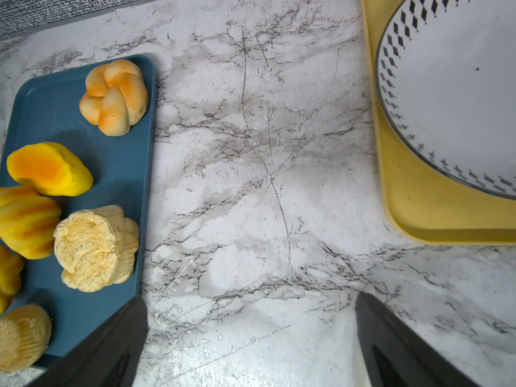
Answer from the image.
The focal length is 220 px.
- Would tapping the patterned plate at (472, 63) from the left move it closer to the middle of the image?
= no
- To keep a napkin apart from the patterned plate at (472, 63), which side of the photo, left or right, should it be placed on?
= left
